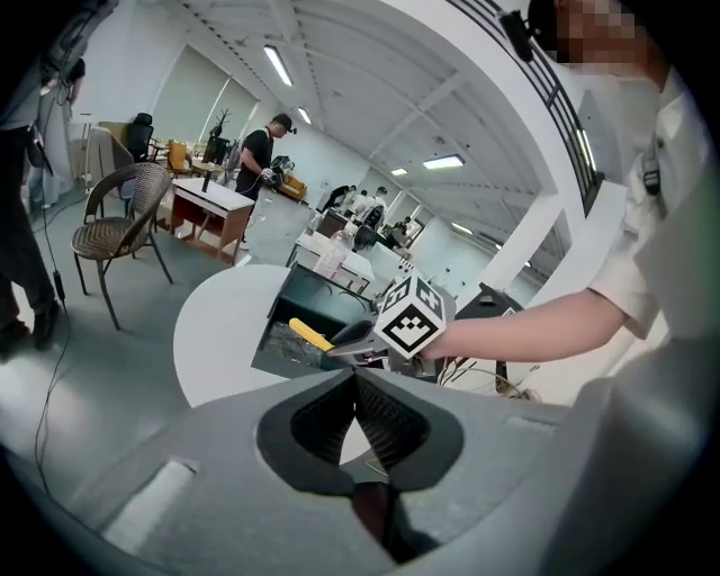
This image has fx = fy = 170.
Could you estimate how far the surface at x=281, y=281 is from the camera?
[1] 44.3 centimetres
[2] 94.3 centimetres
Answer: 1
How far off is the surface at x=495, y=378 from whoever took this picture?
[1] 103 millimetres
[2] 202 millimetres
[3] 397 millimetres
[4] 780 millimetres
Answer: 4
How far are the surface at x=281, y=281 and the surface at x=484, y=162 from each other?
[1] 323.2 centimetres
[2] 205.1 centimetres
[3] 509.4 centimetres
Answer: 1
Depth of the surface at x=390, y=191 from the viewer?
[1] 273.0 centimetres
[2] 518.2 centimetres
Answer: 2
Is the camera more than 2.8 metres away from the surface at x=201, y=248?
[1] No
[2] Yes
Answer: 1
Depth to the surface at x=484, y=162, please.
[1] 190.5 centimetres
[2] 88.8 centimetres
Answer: 1
